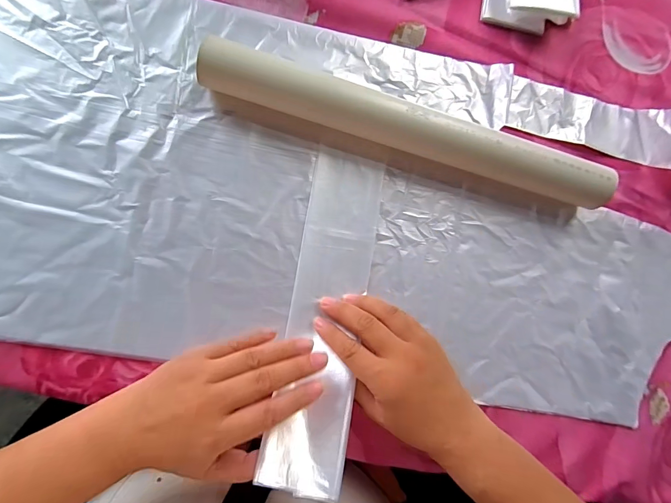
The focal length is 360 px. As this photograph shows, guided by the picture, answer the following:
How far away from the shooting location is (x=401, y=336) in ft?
0.878

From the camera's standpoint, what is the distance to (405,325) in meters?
0.275

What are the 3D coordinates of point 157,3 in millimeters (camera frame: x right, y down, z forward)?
(-151, -210, 297)

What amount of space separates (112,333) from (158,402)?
0.086 metres

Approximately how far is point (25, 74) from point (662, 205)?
1.874 feet

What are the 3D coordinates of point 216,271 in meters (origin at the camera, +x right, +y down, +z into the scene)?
(-0.097, 0.016, 0.294)

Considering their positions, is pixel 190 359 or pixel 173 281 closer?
pixel 190 359

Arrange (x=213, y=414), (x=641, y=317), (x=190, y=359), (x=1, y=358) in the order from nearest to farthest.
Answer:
1. (x=213, y=414)
2. (x=190, y=359)
3. (x=1, y=358)
4. (x=641, y=317)

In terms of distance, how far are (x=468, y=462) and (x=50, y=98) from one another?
1.375 ft

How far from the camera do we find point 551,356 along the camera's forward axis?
0.329 metres

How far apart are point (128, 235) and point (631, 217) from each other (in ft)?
1.466

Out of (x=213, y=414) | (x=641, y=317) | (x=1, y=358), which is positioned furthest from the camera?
(x=641, y=317)

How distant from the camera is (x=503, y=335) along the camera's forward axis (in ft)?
1.067

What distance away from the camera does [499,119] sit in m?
0.326

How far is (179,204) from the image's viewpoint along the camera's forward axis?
294mm

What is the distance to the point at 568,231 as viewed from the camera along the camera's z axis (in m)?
0.339

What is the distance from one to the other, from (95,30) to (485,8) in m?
0.347

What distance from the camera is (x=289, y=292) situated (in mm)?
303

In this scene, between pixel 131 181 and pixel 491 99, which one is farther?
pixel 491 99

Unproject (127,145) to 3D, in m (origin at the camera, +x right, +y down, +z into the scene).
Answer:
(-0.170, -0.087, 0.291)

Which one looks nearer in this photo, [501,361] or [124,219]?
[124,219]

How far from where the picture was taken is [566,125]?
0.340m

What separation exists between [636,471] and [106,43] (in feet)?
1.908
